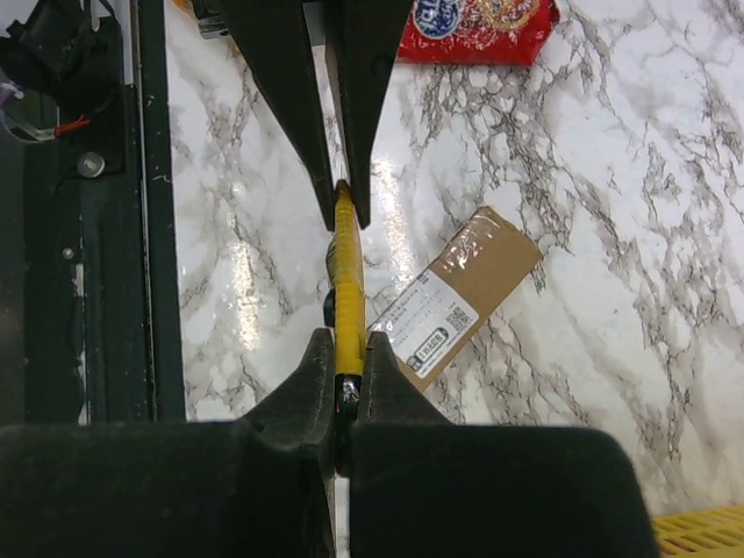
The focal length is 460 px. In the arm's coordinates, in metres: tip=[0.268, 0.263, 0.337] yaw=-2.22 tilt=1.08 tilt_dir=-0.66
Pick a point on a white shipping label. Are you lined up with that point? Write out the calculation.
White shipping label: pixel (430, 316)
Where the gripper would land if it went straight down: (356, 341)
Gap right in the picture ~ 0.058 m
Gap up in the picture ~ 0.041 m
Picture right, in the arm's axes = (cos(yaw), sin(yaw)) = (cos(-2.22), sin(-2.22)) = (-0.605, -0.797)
Picture up, in the arm's axes = (-sin(yaw), cos(yaw)) = (0.797, -0.605)
Move = gap right * picture right + gap up * picture up = 0.058 * (-0.605, -0.797) + 0.041 * (0.797, -0.605) = (-0.002, -0.071) m
Target = tip + move = (0.268, 0.263) + (-0.002, -0.071) = (0.266, 0.192) m
Length of the move = sqrt((-0.002)**2 + (-0.071)**2) = 0.071 m
Lined up (within 0.02 m)? 0.071 >= 0.02, so no
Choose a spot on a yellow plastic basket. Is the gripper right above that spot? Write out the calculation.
Yellow plastic basket: pixel (706, 534)
Where the gripper would land if it went straight down: (356, 341)
Gap right in the picture ~ 0.027 m
Gap up in the picture ~ -0.022 m
Picture right, in the arm's axes = (cos(yaw), sin(yaw)) = (cos(-2.22), sin(-2.22)) = (-0.605, -0.797)
Picture up, in the arm's axes = (-sin(yaw), cos(yaw)) = (0.797, -0.605)
Move = gap right * picture right + gap up * picture up = 0.027 * (-0.605, -0.797) + (-0.022) * (0.797, -0.605) = (-0.034, -0.008) m
Target = tip + move = (0.268, 0.263) + (-0.034, -0.008) = (0.234, 0.255) m
Length of the move = sqrt((-0.034)**2 + (-0.008)**2) = 0.035 m
Lined up (within 0.02 m)? 0.035 >= 0.02, so no
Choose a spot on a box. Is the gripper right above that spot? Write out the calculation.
Box: pixel (489, 256)
Where the gripper would land if it went straight down: (356, 341)
Gap right in the picture ~ 0.113 m
Gap up in the picture ~ 0.094 m
Picture right, in the arm's axes = (cos(yaw), sin(yaw)) = (cos(-2.22), sin(-2.22)) = (-0.605, -0.797)
Picture up, in the arm's axes = (-sin(yaw), cos(yaw)) = (0.797, -0.605)
Move = gap right * picture right + gap up * picture up = 0.113 * (-0.605, -0.797) + 0.094 * (0.797, -0.605) = (0.007, -0.147) m
Target = tip + move = (0.268, 0.263) + (0.007, -0.147) = (0.275, 0.116) m
Length of the move = sqrt(0.007**2 + (-0.147)**2) = 0.147 m
Lined up (within 0.02 m)? 0.147 >= 0.02, so no
